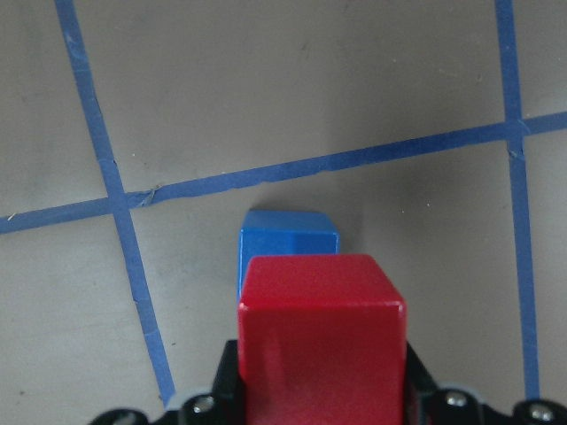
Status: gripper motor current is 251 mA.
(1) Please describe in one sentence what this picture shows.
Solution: A red block is at the gripper in the foreground, with a blue block partly hidden behind it on a grey surface marked with crossing blue lines.
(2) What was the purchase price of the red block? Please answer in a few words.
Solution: The photo cannot show that.
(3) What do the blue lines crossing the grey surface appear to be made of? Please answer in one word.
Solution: Tape
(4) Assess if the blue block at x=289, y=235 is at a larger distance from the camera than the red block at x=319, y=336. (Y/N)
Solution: Y
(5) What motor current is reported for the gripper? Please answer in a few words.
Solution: 251 mA
